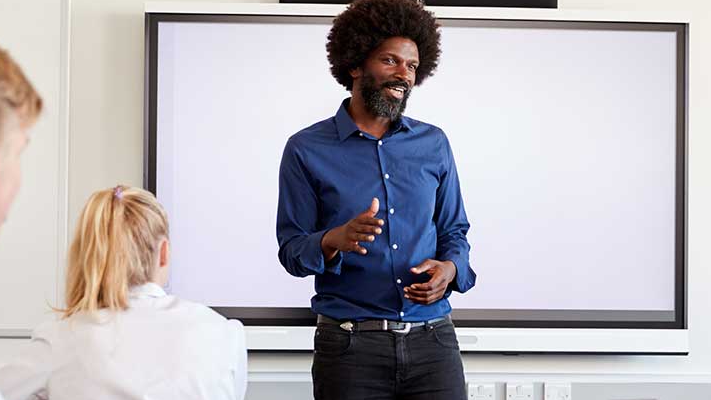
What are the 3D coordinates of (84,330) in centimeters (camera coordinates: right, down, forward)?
(-53, 26, 222)

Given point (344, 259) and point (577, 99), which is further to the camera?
point (577, 99)

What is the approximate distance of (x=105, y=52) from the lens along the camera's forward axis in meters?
3.82

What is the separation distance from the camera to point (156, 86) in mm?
3754

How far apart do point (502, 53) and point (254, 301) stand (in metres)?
1.19

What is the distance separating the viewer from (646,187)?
3.75m

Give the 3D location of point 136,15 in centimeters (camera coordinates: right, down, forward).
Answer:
(-73, -62, 383)

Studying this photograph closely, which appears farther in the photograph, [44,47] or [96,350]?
[44,47]

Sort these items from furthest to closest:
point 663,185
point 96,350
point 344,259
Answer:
point 663,185, point 344,259, point 96,350

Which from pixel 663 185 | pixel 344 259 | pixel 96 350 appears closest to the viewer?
pixel 96 350

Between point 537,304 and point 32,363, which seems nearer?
point 32,363

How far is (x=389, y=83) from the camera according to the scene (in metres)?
2.98

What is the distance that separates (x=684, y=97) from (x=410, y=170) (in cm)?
126

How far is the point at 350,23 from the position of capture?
127 inches

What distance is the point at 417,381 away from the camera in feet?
9.16

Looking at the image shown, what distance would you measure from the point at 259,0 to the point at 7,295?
129cm

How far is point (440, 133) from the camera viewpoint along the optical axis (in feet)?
10.2

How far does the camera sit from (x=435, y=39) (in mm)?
3313

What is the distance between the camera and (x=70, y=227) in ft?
12.5

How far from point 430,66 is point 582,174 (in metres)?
0.77

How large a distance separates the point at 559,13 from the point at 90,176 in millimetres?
1670

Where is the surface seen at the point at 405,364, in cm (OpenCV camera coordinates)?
(13, 41, 278)

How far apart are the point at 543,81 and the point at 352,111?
0.97 metres
